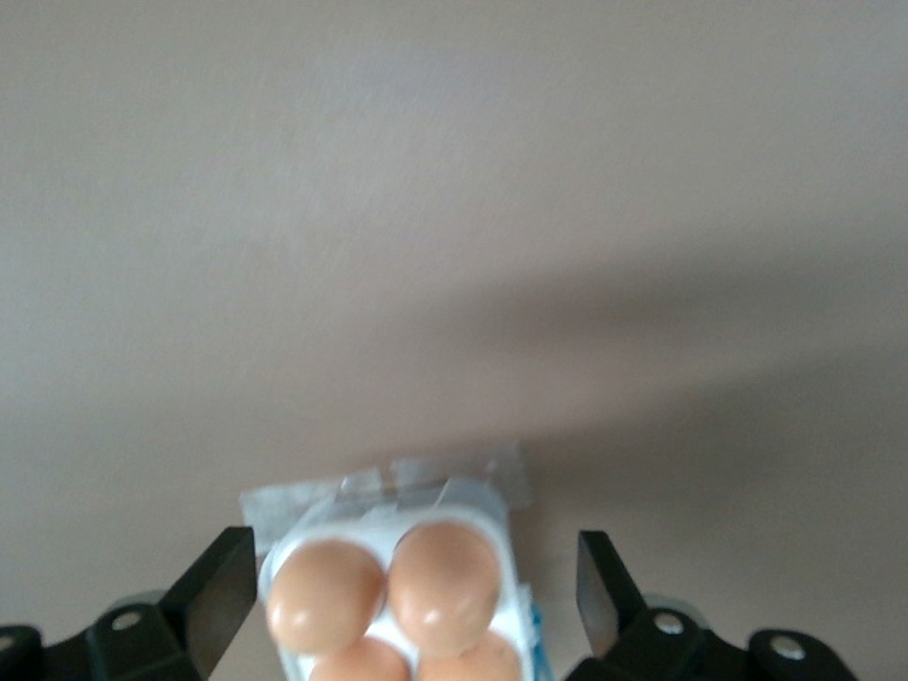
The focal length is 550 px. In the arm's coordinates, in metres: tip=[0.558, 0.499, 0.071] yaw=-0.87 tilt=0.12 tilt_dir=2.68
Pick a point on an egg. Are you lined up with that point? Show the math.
Egg: at (446, 571)
Spot straight below the gripper: (450, 451)
Error right in the picture ≈ 0.004 m
Error up in the picture ≈ -0.023 m
Picture right, in the arm's axes = (cos(yaw), sin(yaw)) = (cos(-0.87), sin(-0.87)) = (0.645, -0.764)
Picture up, in the arm's axes = (-sin(yaw), cos(yaw)) = (0.764, 0.645)
Move = error right × picture right + error up × picture up = 0.004 × (0.645, -0.764) + (-0.023) × (0.764, 0.645) = (-0.015, -0.018) m
Goal = tip + move = (0.558, 0.499) + (-0.015, -0.018) = (0.543, 0.481) m
Length of the move = √((-0.015)² + (-0.018)²) = 0.023 m
Lined up (within 0.02 m)? 0.023 ≥ 0.02, so no
